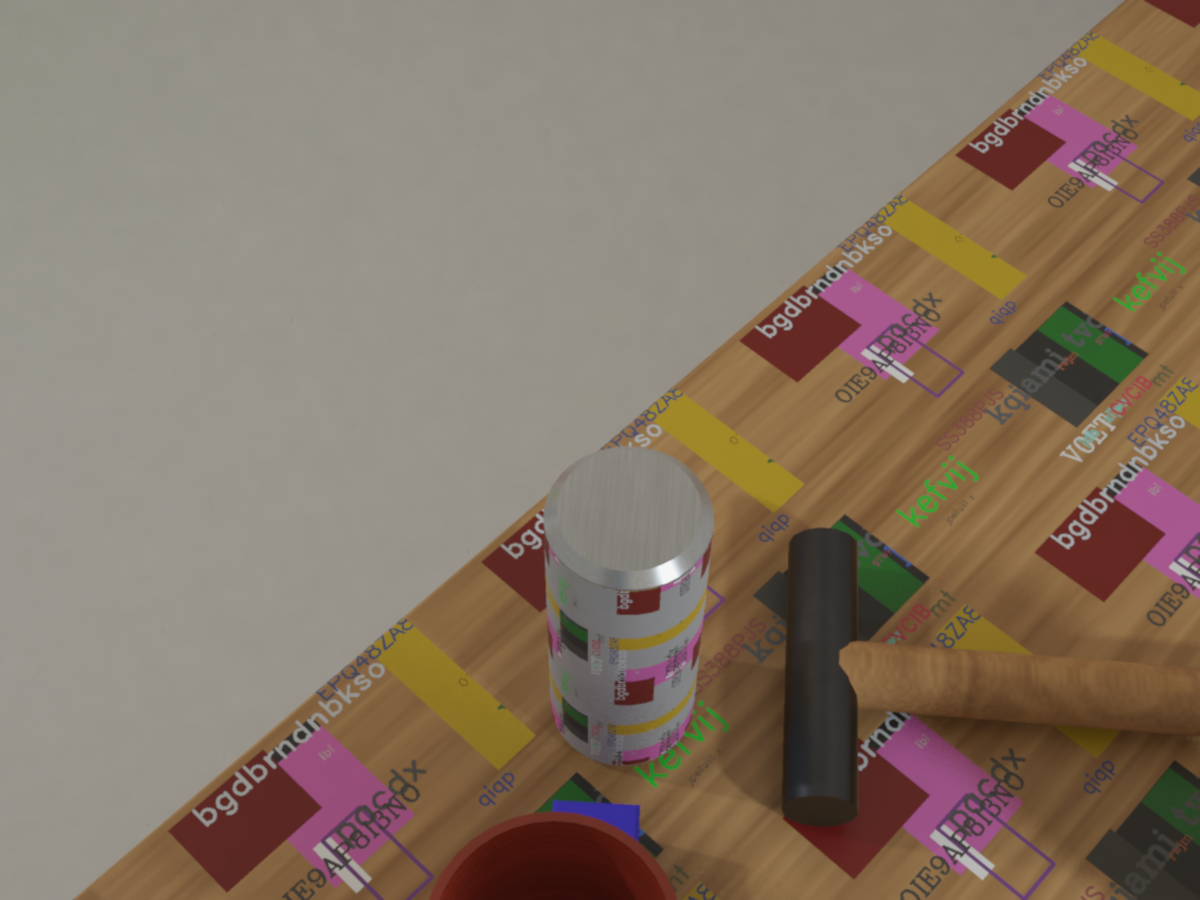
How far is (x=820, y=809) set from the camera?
23.50 inches

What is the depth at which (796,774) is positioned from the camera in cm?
59.6

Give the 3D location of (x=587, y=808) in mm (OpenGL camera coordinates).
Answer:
(-4, -122, -581)

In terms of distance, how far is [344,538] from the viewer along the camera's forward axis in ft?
5.547

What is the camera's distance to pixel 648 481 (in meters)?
0.532

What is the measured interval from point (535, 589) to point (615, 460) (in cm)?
14.1

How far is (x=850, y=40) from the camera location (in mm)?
2114

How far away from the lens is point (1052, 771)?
2.040ft

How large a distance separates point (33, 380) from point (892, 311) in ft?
4.205

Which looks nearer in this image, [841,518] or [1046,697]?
[1046,697]

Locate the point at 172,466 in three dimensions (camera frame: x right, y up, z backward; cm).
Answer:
(-43.7, -1.7, -173.9)

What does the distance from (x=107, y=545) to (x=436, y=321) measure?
422 millimetres

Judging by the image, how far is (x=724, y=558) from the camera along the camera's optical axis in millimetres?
673

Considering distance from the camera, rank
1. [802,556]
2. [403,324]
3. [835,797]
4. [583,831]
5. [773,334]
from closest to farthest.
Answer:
[583,831] < [835,797] < [802,556] < [773,334] < [403,324]

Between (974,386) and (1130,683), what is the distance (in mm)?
159

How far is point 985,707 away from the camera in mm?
617

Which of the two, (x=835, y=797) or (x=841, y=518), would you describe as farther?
(x=841, y=518)
